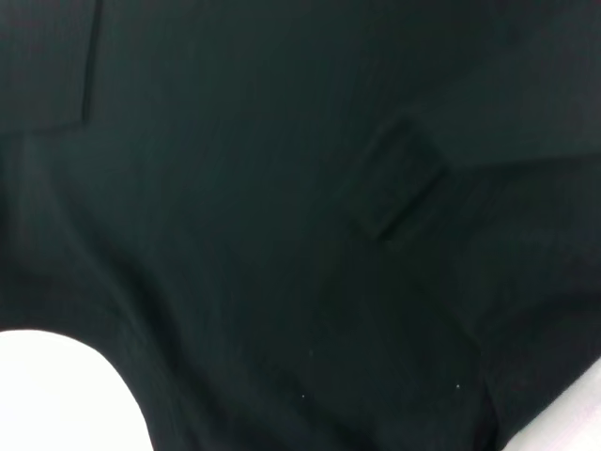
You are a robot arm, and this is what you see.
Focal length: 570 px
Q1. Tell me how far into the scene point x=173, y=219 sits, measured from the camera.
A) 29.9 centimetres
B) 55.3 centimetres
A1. A

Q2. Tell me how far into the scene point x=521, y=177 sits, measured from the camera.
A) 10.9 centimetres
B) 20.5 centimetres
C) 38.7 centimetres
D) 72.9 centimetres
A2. B

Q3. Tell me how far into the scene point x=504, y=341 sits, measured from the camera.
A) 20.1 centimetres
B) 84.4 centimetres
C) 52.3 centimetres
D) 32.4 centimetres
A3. A

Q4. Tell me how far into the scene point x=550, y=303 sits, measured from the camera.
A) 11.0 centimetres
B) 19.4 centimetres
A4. B

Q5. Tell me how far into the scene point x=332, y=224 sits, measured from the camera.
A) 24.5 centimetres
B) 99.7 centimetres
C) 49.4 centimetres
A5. A

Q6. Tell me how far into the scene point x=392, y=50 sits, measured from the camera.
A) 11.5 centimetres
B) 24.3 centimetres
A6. B

